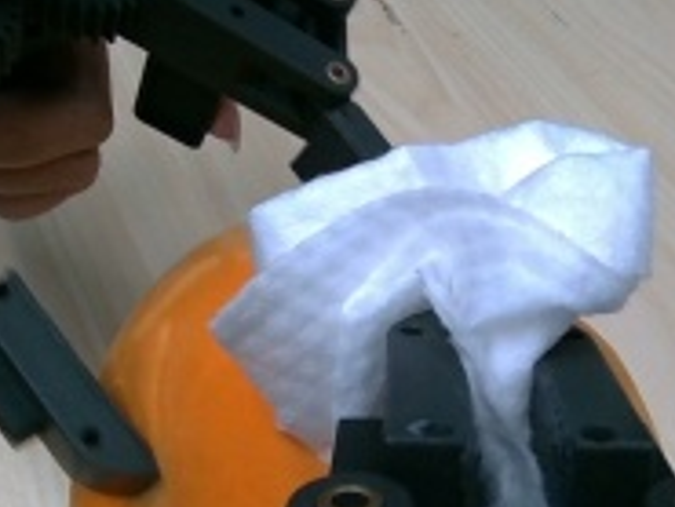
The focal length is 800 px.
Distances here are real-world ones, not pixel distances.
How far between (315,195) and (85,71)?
107 millimetres

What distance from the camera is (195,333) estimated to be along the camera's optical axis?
120 mm

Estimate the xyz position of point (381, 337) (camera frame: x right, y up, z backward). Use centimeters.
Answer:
(0.5, -1.0, -9.3)

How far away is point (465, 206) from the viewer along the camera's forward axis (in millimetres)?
90

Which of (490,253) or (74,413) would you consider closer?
(490,253)

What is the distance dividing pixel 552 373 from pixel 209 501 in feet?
0.161

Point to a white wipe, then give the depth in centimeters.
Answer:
[454, 271], 8.9 centimeters

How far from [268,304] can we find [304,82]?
3.30 inches

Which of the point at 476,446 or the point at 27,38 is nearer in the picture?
the point at 476,446

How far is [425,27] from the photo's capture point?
15.47 inches

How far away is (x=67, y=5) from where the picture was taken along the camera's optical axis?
164 mm

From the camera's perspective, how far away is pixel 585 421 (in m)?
0.074

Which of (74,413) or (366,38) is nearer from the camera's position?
(74,413)

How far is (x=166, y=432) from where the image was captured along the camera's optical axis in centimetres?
11.2

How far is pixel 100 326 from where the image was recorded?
270 mm

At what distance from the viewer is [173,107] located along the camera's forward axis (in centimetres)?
19.0

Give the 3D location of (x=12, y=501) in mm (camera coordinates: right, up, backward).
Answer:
(-91, -70, -227)

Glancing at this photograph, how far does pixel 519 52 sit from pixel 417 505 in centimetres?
34.4
